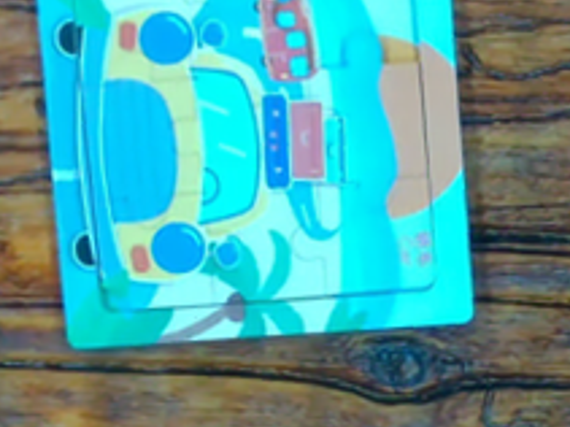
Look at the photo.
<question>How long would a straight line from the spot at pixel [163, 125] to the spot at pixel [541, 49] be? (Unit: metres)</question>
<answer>0.140 m or so.</answer>
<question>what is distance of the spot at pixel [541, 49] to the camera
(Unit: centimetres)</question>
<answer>Its depth is about 43.7 cm.</answer>
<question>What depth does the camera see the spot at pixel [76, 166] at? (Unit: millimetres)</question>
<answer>468 mm from the camera.</answer>
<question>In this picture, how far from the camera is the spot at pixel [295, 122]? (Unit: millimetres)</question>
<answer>The camera is 449 mm from the spot at pixel [295, 122].</answer>
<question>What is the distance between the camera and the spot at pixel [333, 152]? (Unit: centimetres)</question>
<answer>It's 44.6 cm away.</answer>
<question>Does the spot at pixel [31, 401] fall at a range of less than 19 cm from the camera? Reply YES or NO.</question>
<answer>NO</answer>
